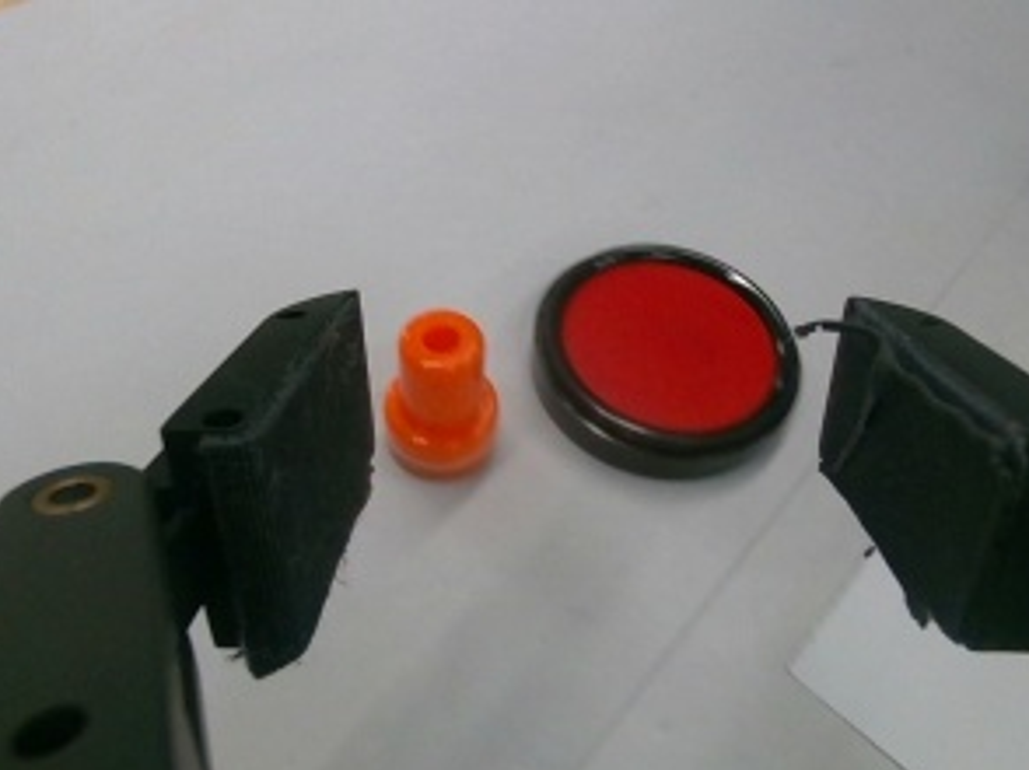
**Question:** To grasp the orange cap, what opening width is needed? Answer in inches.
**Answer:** 0.9

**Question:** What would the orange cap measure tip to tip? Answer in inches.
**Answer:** 1.4

